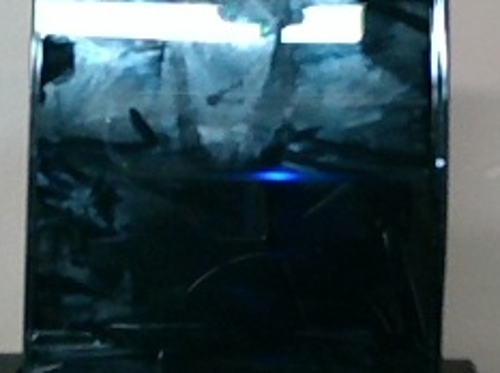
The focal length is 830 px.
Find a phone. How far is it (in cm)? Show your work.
Pixel: (239, 155)
Opposite edges: (29, 207), (443, 214)
Size in the image = sqrt((443 - 29)^2 + (214 - 207)^2) = 414 px
Physical size: about 7.4 cm
Distance from the camera = focal length * physical size / size in the image = 830 * 7.4 / 414 = 14.8 cm
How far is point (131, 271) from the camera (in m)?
0.149
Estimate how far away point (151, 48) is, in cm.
15.1
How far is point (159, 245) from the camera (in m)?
0.149
